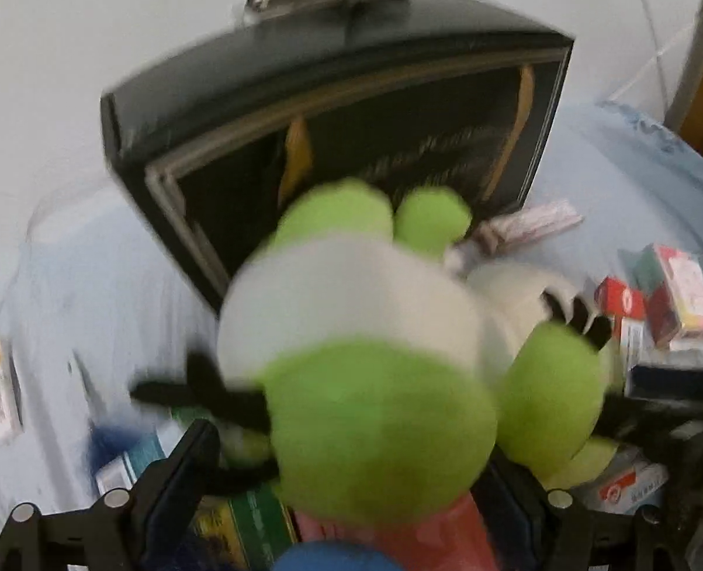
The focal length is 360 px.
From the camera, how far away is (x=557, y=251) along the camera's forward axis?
0.917 feet

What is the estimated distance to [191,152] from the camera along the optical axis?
108 millimetres

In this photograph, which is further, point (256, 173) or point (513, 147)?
point (513, 147)

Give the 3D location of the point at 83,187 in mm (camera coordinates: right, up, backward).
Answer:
(-307, 126, -324)

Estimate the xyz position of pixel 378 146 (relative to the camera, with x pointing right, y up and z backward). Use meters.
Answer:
(0.012, 0.061, -0.149)

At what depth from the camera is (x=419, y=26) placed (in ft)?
0.45

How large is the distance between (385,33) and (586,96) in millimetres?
525

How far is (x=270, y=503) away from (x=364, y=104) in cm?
17.9

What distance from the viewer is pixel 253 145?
0.12 meters

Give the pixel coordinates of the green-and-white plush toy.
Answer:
(366, 402)

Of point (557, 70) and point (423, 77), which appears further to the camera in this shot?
point (557, 70)

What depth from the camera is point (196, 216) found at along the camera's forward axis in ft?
0.42

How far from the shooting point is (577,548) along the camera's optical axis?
0.05 m

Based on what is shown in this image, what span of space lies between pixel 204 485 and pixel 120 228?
0.35m

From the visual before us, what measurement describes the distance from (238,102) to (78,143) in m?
0.32

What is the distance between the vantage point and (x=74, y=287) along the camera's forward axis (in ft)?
0.99

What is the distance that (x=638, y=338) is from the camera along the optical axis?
8.21 inches

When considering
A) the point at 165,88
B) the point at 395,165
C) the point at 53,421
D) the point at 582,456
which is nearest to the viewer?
the point at 582,456
